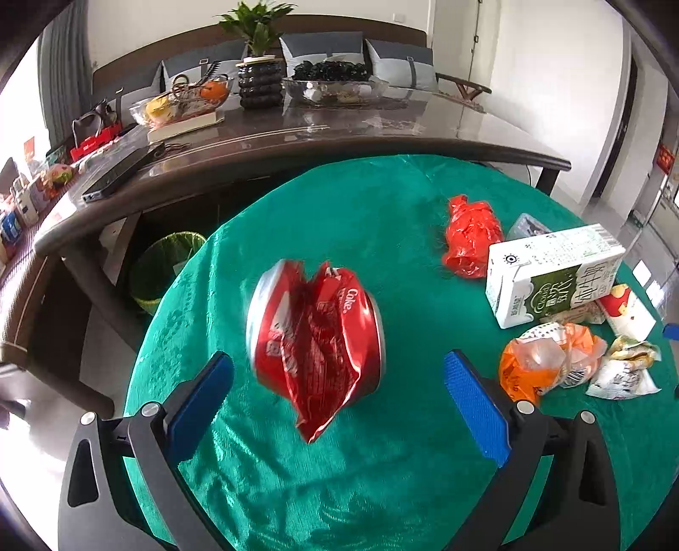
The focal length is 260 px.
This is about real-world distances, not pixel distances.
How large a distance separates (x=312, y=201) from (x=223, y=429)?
0.215m

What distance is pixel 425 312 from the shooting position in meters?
0.168

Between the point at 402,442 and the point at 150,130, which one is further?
the point at 150,130

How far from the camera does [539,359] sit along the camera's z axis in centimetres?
10.6

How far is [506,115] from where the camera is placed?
5.984ft

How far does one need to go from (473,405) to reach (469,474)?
6.4 cm

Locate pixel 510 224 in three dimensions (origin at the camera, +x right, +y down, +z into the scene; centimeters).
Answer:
(20.3, -7.1, 25.2)

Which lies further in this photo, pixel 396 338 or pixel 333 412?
pixel 396 338

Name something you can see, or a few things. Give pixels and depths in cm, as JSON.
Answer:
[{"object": "carton", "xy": [552, 276], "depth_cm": 12.1}, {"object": "green-lined bin", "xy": [161, 267], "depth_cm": 54.8}, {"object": "red plastic bag", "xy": [471, 237], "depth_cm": 17.6}, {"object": "green tablecloth", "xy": [381, 474], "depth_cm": 10.1}, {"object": "crushed red Coke can", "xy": [316, 334], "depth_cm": 10.5}, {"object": "long dark table", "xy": [340, 139], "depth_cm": 30.7}]

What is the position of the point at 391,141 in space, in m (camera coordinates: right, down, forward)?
(0.075, -0.203, 0.324)

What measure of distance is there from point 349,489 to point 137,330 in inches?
22.92

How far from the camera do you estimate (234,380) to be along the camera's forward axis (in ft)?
0.431

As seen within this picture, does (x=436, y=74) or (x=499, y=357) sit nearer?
(x=499, y=357)

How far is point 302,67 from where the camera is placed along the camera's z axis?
403 mm

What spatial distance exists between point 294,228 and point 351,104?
0.425 meters

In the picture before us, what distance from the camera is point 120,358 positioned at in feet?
1.333

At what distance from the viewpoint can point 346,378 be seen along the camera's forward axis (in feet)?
0.316

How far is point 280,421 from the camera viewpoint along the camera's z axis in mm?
119
